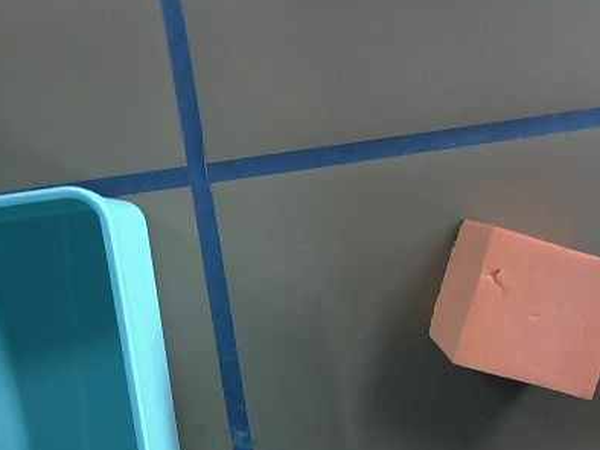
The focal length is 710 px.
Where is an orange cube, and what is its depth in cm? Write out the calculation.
Pixel: (527, 308)
Opposite edges: (507, 376), (547, 243)
Apparent span = √((547 − 507)² + (376 − 243)²) = 139 px
Real span ≈ 5.9 cm
Depth = focal length × real span / apparent span = 710 × 5.9 / 139 = 30.1 cm
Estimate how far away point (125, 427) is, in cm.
35.4
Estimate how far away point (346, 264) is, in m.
0.35
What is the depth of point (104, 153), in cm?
34.3
